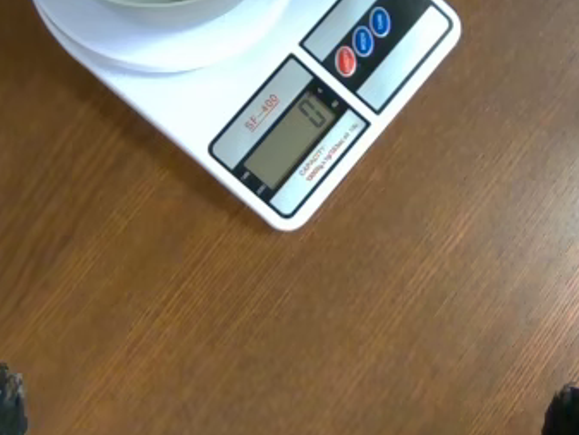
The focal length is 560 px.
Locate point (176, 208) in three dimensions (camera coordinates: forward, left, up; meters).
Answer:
(0.300, 0.061, 0.005)

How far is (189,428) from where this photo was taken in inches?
11.31

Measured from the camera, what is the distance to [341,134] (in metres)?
0.291

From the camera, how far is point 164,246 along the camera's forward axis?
11.73 inches

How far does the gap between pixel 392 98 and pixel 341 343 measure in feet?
0.433

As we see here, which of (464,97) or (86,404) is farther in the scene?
(464,97)

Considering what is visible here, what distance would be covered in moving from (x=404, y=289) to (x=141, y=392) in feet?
0.485

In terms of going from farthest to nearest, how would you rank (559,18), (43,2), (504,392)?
(559,18) → (504,392) → (43,2)

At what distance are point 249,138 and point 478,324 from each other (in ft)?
0.513

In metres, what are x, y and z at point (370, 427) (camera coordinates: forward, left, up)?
(0.290, -0.042, -0.109)

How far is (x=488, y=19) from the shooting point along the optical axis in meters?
0.319

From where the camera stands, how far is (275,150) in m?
0.287

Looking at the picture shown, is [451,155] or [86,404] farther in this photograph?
[451,155]

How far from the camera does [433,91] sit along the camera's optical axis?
0.313 m

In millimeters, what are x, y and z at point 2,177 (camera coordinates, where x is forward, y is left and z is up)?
(300, 154, 21)

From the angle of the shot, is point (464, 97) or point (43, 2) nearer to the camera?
point (43, 2)

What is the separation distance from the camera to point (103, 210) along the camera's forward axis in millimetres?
299

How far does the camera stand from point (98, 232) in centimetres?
29.8

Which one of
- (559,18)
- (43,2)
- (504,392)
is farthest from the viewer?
(559,18)

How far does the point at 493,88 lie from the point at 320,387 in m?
0.191

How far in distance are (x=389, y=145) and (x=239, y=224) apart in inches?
3.66

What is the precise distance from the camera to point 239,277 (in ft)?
0.975

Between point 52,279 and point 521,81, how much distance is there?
280mm
